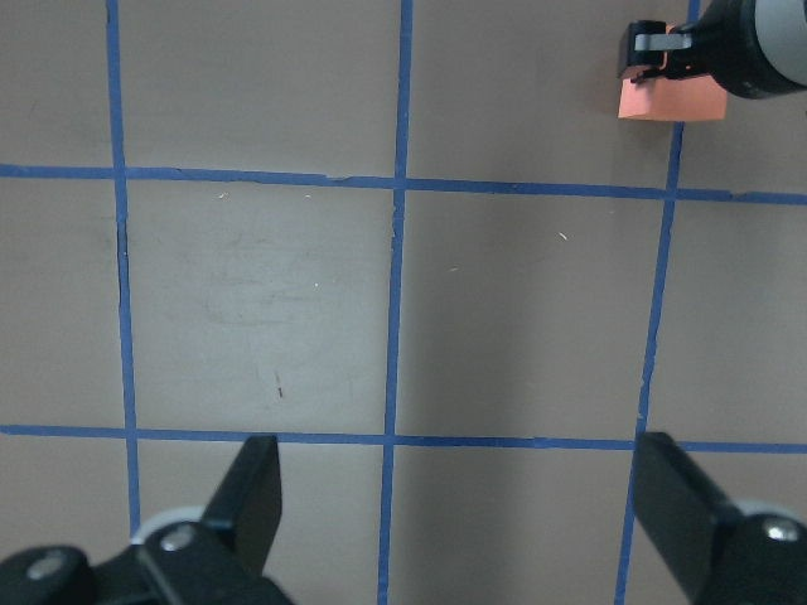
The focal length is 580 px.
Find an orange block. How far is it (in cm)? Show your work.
Position in the image: (696, 100)
Endpoints: (621, 98), (726, 98)
Apparent span = 726 - 621 = 105 px
True span ≈ 7.9 cm
Depth = focal length × true span / apparent span = 580 × 7.9 / 105 = 43.6 cm
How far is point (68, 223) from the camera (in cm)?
50.8
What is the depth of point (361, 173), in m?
0.511
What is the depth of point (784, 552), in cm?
9.6
